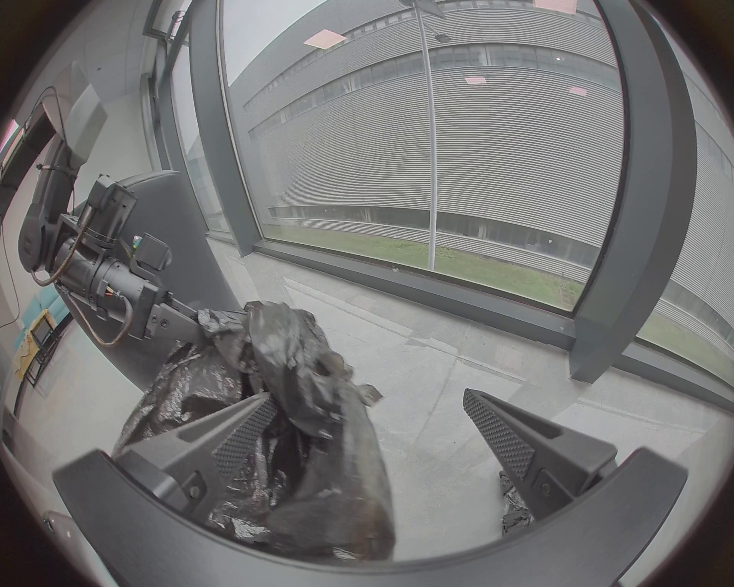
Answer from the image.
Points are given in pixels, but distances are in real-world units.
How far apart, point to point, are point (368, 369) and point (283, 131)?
approx. 81.4 centimeters

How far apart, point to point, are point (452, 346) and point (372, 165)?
approx. 49.8 centimeters

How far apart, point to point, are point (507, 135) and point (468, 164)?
approx. 10.4 centimeters

